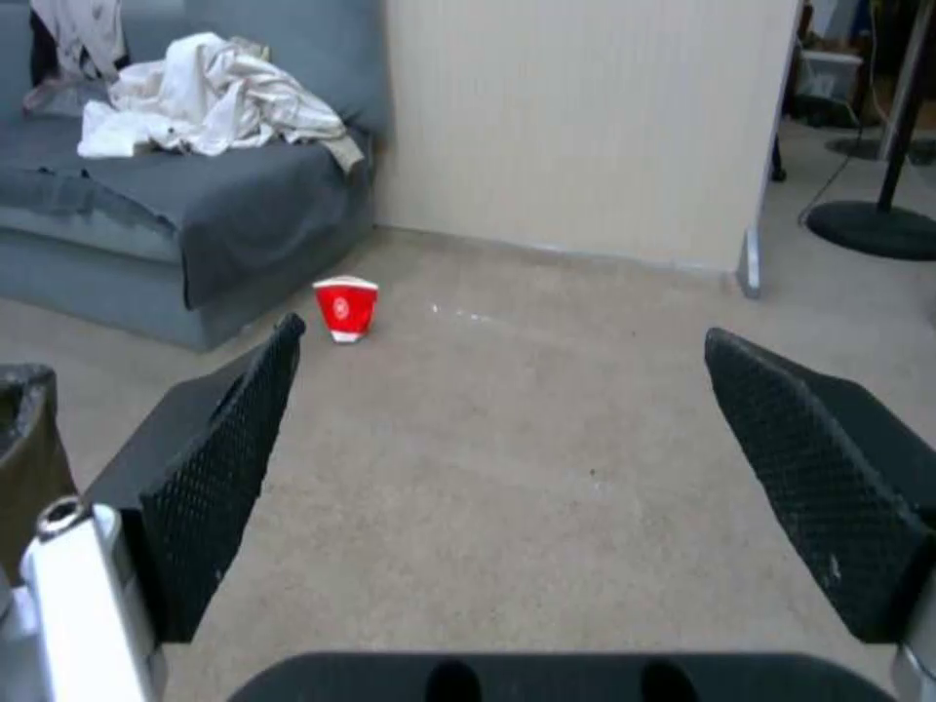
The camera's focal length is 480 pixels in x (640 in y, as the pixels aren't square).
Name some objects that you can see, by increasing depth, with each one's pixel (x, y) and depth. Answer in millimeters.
- gray sofa: [184, 250]; 940 mm
- gray blanket: [233, 215]; 1035 mm
- red paper cup: [347, 304]; 1089 mm
- white cloth: [210, 95]; 1260 mm
- beige partition panel: [639, 129]; 1309 mm
- black round stand base: [897, 233]; 1507 mm
- white plastic box: [829, 75]; 2974 mm

